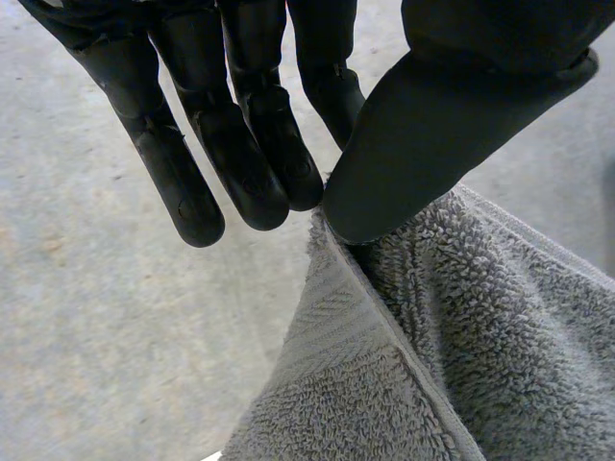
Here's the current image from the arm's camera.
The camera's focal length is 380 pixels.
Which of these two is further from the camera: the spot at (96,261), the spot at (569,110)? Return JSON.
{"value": "spot at (569,110)"}
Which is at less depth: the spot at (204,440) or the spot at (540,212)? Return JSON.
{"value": "spot at (204,440)"}
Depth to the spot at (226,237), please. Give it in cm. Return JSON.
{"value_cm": 68}
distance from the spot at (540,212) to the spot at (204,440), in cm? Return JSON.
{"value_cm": 98}
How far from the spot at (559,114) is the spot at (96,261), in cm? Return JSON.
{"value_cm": 123}
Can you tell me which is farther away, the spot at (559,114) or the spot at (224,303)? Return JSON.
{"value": "spot at (559,114)"}
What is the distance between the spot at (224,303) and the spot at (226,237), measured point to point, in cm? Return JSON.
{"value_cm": 12}
